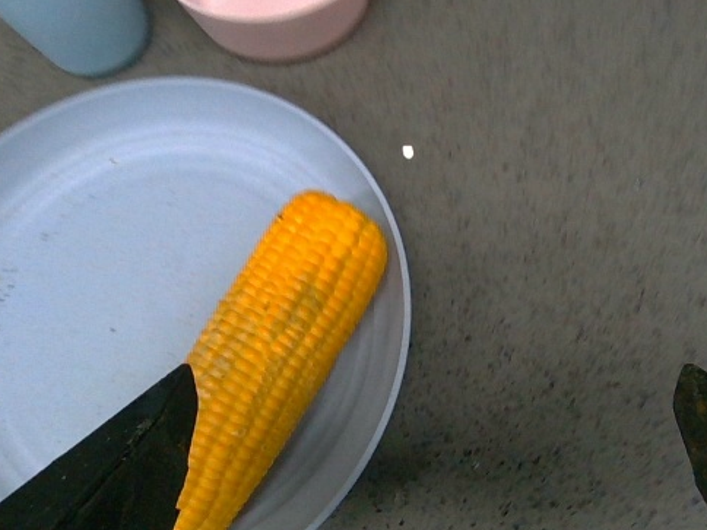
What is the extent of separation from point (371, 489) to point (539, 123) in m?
0.190

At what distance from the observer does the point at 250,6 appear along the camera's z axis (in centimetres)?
32.6

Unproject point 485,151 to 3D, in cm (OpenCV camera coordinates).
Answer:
(6.5, -5.6, 28.3)

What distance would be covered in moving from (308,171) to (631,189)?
0.153 m

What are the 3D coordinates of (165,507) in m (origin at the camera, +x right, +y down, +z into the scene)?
(-0.029, 0.037, 0.091)

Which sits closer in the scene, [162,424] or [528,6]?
[162,424]

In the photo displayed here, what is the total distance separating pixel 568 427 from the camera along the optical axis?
0.236 m

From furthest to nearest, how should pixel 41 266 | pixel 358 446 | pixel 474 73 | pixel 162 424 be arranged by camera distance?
pixel 474 73 → pixel 41 266 → pixel 358 446 → pixel 162 424

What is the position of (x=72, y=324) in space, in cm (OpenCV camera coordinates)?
(-12.5, 2.6, 26.3)

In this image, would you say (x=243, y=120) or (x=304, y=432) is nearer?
(x=304, y=432)

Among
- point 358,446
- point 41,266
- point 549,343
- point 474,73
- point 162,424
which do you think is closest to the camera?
point 162,424

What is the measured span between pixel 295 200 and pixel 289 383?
0.070m

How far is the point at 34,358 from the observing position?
260 mm

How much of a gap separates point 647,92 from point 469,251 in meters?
0.129

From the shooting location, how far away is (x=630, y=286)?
253 millimetres

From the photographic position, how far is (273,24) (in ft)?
0.900

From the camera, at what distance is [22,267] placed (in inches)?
10.83

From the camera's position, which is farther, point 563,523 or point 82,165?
point 82,165

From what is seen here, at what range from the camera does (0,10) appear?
0.889 feet

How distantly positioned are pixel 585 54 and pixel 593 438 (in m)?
0.195

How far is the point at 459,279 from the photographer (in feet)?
0.855

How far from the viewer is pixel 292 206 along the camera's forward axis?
226mm

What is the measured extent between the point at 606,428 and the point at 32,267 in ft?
0.866
